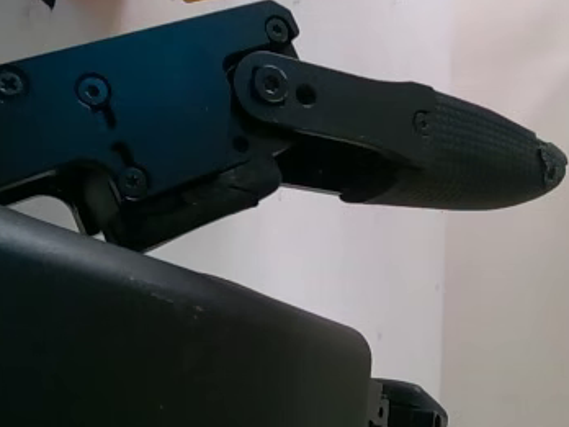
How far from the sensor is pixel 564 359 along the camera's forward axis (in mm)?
632

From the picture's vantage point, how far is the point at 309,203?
400 millimetres

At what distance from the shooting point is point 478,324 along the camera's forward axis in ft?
2.236

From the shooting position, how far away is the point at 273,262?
35.9 centimetres

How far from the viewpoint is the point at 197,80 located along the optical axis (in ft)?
0.293

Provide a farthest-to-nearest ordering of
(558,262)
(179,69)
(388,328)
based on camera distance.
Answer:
(558,262) > (388,328) > (179,69)

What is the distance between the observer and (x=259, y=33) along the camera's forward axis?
95mm

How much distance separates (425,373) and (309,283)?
215 millimetres

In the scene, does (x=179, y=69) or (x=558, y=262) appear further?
(x=558, y=262)

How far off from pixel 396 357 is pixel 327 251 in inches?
5.29

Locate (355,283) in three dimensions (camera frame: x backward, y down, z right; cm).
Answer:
(-44.6, 4.8, 4.9)

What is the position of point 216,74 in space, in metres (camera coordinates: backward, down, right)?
(-0.091, -0.020, -0.010)

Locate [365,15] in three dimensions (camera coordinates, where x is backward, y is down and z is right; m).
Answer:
(-0.489, -0.154, 0.063)

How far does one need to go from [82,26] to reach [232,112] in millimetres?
179

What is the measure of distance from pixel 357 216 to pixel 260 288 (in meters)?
0.135

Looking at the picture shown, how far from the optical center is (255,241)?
0.346 meters

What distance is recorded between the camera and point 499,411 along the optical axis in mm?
645

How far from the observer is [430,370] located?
56.4 cm

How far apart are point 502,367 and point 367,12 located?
0.389 meters

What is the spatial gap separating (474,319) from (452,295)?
0.120 feet

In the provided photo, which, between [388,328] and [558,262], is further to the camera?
[558,262]

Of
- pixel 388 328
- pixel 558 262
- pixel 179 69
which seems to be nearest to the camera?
pixel 179 69
